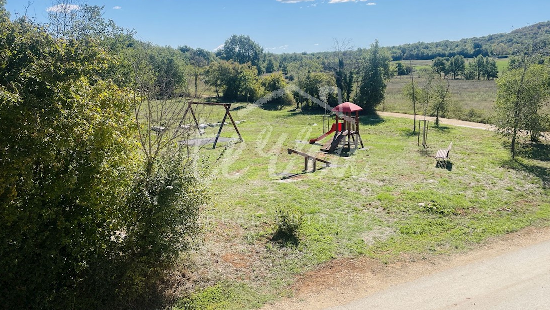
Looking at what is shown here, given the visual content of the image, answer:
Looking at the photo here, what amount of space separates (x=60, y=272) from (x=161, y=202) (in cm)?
221

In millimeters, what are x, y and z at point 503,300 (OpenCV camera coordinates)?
(4827, 3070, 7088)

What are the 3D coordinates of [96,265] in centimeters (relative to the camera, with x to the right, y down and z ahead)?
(-353, 218, 674)

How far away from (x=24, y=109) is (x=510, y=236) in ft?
40.3

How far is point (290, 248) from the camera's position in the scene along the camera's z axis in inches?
363

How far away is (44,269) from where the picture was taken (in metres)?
6.20

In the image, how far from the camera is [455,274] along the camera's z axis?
813 centimetres

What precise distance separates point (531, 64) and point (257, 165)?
1672cm

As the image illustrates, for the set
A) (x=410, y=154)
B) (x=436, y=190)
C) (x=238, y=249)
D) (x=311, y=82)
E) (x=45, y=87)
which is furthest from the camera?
(x=311, y=82)

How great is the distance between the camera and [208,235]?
32.3ft

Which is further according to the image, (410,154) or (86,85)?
(410,154)

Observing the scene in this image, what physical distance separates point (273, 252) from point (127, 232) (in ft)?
12.3

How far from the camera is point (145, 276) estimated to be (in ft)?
24.5

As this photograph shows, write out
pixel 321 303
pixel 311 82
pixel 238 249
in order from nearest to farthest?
pixel 321 303, pixel 238 249, pixel 311 82

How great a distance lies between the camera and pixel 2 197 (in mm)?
5436

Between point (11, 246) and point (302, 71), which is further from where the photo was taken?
point (302, 71)

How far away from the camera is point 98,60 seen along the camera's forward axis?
751 cm

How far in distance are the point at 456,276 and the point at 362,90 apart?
103ft

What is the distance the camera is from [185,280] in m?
7.85

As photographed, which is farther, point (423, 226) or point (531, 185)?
point (531, 185)

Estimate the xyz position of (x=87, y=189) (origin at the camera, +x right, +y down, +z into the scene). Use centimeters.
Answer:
(-338, 62, 613)

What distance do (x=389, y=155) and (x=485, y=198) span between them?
707cm

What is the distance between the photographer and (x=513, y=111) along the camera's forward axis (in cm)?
1768
